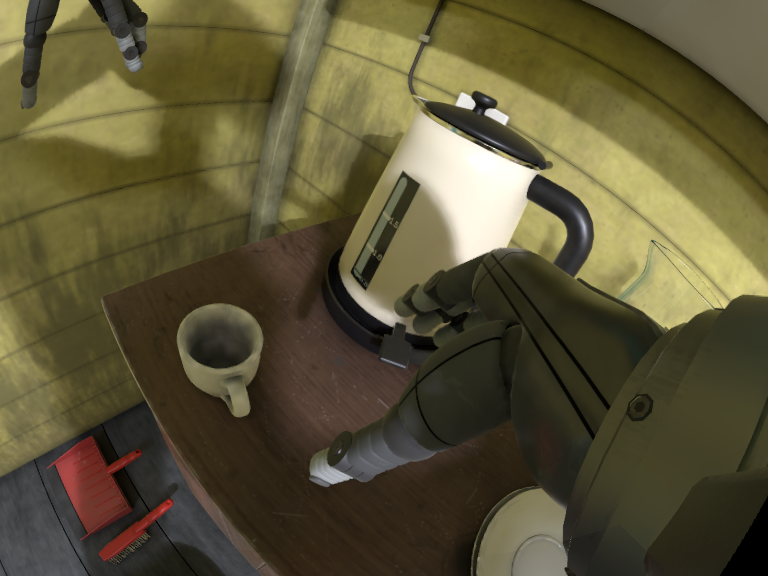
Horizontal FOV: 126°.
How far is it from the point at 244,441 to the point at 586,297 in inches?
9.56

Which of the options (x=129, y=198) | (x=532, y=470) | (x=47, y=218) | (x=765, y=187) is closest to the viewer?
(x=532, y=470)

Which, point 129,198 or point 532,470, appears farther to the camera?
point 129,198

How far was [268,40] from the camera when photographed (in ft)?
1.732

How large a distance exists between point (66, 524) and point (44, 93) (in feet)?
3.401

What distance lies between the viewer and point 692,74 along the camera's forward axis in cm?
25.0

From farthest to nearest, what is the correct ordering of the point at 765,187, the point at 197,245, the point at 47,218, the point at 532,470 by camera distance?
the point at 197,245, the point at 47,218, the point at 765,187, the point at 532,470

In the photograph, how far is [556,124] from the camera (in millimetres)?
395

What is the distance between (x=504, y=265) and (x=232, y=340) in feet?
0.756

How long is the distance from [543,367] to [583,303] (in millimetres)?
17

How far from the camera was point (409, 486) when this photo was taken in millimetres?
243

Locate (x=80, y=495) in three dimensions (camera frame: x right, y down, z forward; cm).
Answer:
(-85.6, 58.5, 59.3)

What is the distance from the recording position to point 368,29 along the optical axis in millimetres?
505

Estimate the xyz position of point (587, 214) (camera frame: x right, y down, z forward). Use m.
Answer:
(0.161, -0.058, 0.241)

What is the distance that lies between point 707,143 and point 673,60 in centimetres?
11.2

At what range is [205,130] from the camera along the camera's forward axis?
1.872ft

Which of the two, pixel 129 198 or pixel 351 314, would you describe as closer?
pixel 351 314

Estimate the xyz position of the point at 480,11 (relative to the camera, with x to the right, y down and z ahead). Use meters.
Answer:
(0.141, -0.405, 0.387)

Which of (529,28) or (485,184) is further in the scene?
(529,28)

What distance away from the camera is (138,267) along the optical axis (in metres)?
0.638

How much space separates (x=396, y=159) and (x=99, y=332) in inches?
31.36

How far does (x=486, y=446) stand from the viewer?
29.4 cm

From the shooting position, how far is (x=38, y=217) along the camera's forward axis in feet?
1.250
